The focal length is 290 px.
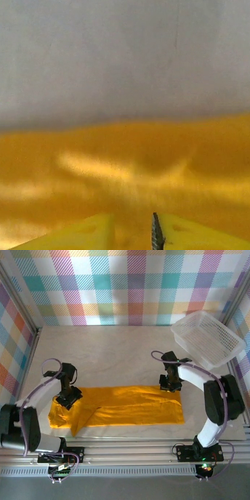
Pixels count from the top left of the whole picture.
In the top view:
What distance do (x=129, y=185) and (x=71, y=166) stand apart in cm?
2.2

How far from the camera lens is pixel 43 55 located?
0.097m

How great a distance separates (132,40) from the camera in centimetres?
9.1

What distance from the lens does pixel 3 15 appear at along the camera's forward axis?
0.094 m

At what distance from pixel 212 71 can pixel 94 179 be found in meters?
0.054

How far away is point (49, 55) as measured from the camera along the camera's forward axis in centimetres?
9.7

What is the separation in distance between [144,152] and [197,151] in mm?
18

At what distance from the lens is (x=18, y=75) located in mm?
101

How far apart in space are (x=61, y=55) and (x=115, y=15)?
2.3 centimetres

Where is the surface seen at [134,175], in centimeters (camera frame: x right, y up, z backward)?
(0.3, -1.7, -9.8)

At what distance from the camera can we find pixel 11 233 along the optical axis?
11.5 centimetres

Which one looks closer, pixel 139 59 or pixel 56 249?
pixel 56 249

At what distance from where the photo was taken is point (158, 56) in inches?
3.60

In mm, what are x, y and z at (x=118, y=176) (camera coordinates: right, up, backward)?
(-2, -18, -99)

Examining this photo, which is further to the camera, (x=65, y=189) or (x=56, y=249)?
(x=65, y=189)

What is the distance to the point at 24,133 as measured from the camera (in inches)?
4.24

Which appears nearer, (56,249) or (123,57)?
(56,249)
